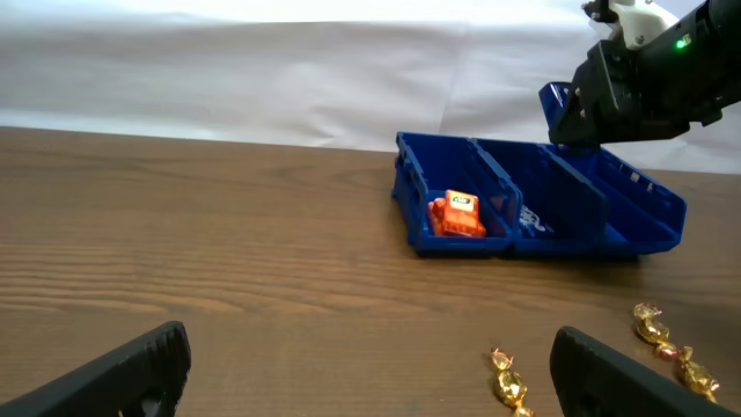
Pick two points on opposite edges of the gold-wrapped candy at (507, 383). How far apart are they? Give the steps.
Physical size ≈ 2.1 cm
Edges: (494, 387), (522, 380)
Size in pixels = √((522 - 494)² + (387 - 380)²) = 29 px
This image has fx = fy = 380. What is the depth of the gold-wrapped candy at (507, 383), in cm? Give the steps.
Depth = focal length × physical size / size in pixels = 380 × 2.1 / 29 = 27.5 cm
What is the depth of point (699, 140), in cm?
67.0
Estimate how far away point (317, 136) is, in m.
0.600
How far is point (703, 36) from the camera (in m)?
0.238
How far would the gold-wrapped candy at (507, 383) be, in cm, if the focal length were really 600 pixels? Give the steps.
Depth = focal length × physical size / size in pixels = 600 × 2.1 / 29 = 43.4 cm
